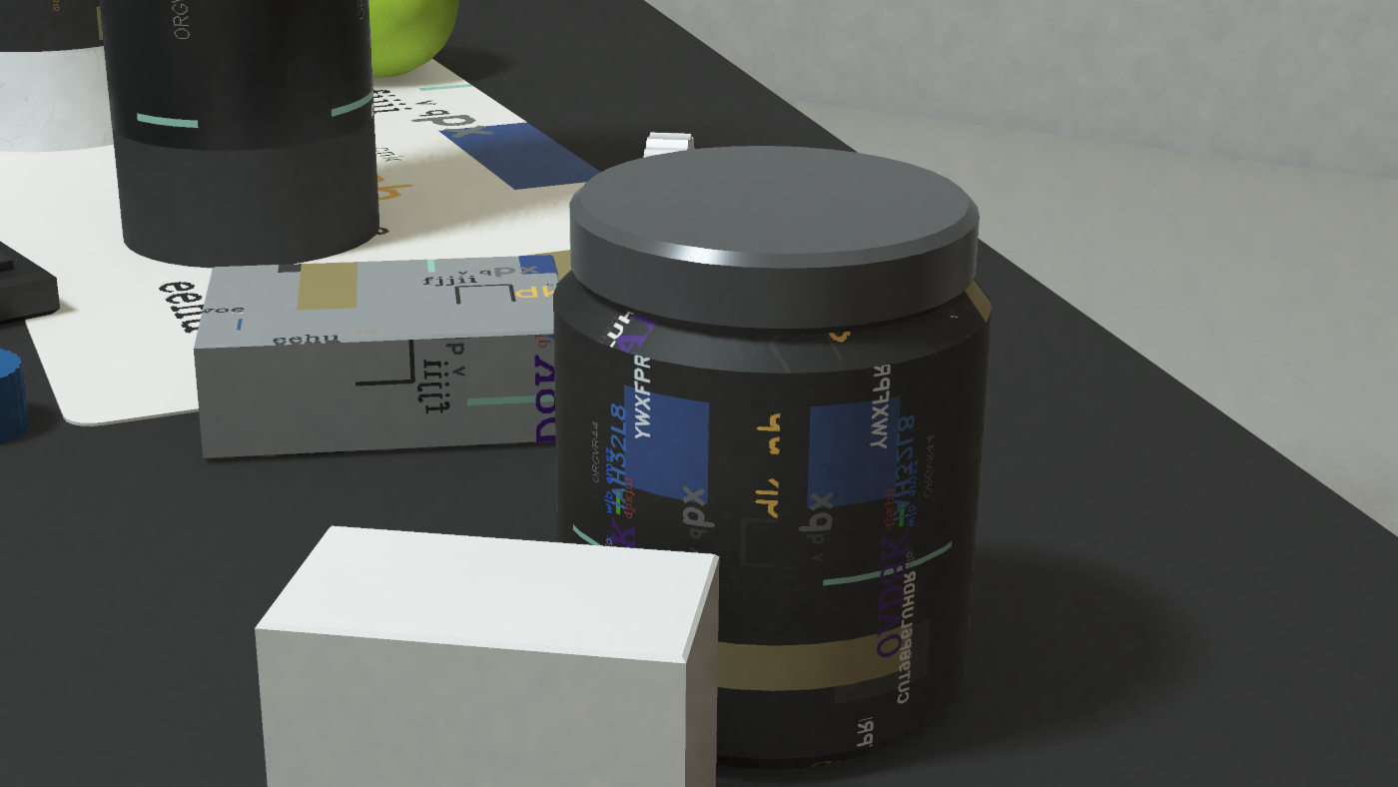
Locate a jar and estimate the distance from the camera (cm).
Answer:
[786,423], 35.3 cm

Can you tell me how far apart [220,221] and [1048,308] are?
0.27 m

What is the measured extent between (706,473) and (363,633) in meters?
0.07

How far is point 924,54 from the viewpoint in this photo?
4401 millimetres

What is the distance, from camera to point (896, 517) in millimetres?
366

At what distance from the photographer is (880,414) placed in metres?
0.36

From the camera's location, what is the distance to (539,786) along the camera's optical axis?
0.33 m

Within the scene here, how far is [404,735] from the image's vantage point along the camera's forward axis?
32.7 centimetres

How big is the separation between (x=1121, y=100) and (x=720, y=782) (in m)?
4.00

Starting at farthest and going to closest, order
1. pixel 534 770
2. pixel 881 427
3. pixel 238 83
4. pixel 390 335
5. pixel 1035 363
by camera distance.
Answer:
1. pixel 238 83
2. pixel 1035 363
3. pixel 390 335
4. pixel 881 427
5. pixel 534 770

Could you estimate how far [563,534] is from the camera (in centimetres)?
39.3

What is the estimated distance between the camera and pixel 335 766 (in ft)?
1.09

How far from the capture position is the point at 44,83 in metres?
0.79

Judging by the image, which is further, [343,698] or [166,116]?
[166,116]

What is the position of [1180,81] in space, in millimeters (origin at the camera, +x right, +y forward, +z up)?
(992, 4150, 643)

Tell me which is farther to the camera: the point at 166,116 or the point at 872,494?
the point at 166,116

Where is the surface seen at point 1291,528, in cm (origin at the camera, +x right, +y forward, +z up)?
(14.4, 48.8, -3.3)

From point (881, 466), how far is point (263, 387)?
20.9 cm
